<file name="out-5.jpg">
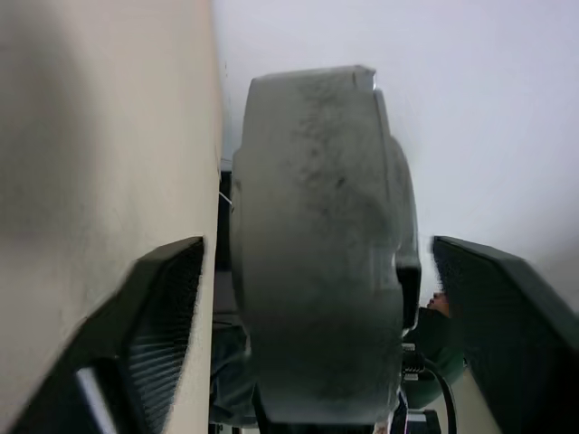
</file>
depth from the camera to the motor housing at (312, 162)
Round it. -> 0.08 m
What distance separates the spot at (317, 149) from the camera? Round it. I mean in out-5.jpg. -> 0.08 m
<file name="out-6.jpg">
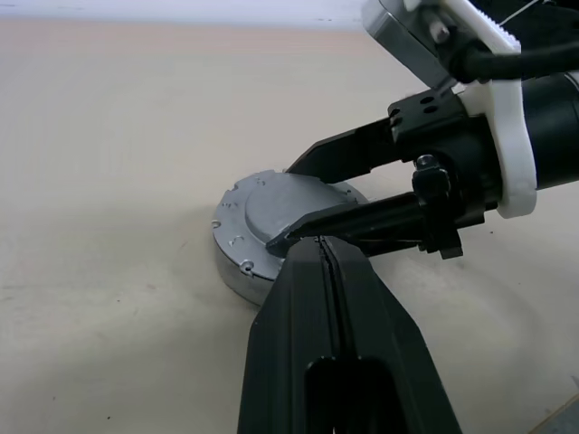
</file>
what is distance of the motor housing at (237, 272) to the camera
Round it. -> 0.17 m
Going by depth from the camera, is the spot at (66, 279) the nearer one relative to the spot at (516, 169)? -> No
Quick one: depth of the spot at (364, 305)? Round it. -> 0.07 m
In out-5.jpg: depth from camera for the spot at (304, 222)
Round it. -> 0.08 m
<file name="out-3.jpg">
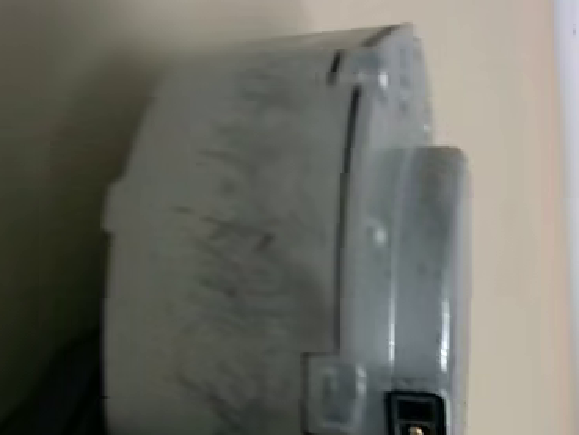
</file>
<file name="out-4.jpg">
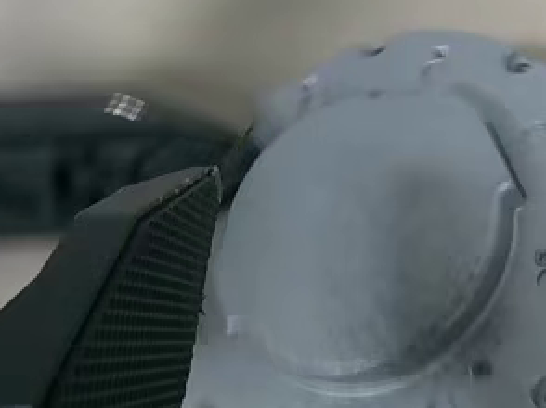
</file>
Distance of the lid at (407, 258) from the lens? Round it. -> 0.13 m
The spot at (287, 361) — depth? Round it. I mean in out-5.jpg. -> 0.08 m
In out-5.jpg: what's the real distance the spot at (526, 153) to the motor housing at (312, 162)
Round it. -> 1.01 m
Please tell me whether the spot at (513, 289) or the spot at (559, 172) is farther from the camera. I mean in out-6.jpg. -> The spot at (513, 289)
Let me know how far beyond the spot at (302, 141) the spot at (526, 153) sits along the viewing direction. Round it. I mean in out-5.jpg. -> 0.80 m
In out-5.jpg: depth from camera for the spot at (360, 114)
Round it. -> 0.09 m
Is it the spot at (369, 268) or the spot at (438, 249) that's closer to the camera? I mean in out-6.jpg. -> The spot at (369, 268)
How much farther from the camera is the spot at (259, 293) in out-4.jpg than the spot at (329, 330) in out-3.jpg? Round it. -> 0.08 m
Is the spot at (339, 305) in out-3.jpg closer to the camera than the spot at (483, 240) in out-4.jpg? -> Yes
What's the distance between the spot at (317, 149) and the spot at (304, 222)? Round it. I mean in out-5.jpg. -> 0.02 m
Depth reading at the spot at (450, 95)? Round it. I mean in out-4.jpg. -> 0.14 m
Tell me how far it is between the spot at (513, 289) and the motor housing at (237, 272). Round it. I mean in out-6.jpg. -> 0.18 m
